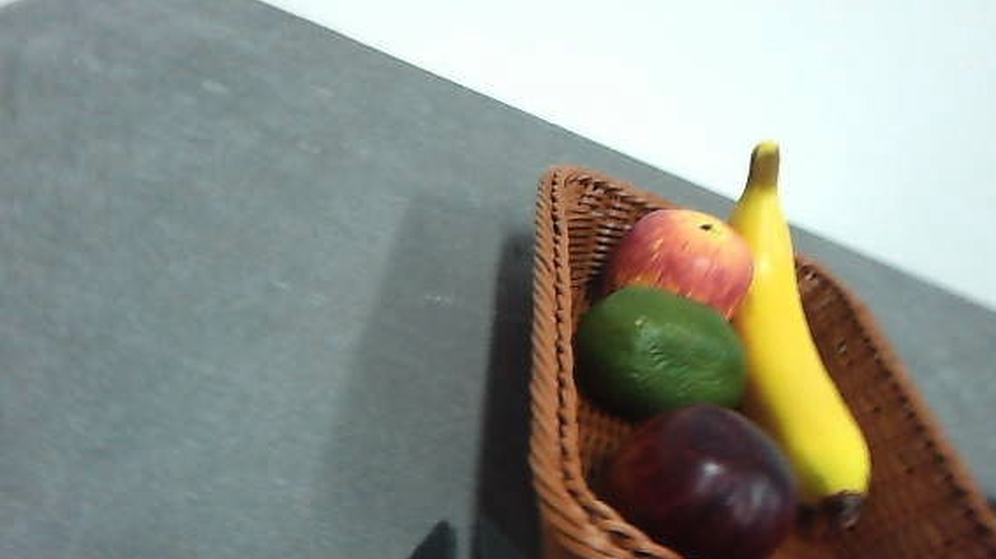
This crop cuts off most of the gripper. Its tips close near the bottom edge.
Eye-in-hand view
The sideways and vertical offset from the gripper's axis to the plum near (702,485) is 3.0 inches to the right and 2.5 inches down.
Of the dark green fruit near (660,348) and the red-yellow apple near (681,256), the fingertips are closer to the dark green fruit.
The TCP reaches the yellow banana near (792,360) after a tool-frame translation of 6.0 inches to the right, 2.6 inches down and 9.8 inches forward.
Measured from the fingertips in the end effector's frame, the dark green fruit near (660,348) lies 3.1 inches to the right, 1.7 inches down and 8.1 inches forward.
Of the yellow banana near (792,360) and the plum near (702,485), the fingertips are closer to the plum.
